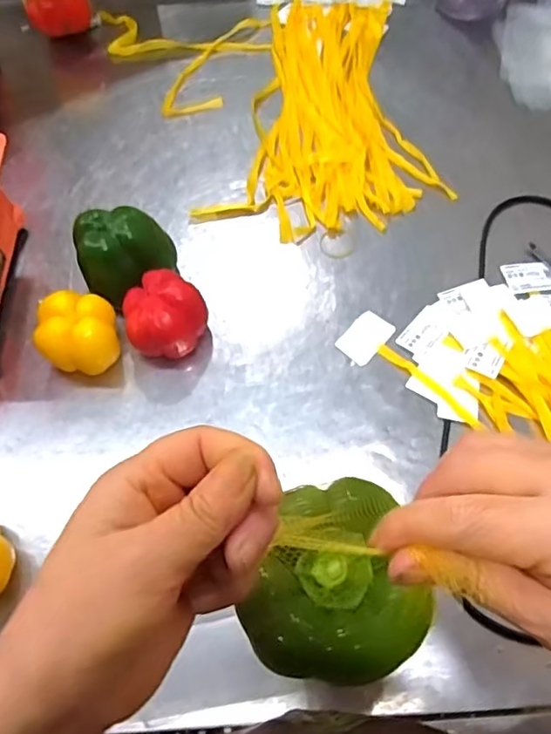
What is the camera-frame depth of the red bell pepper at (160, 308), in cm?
61.7
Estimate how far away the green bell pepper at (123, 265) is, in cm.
63.9
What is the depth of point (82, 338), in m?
0.569
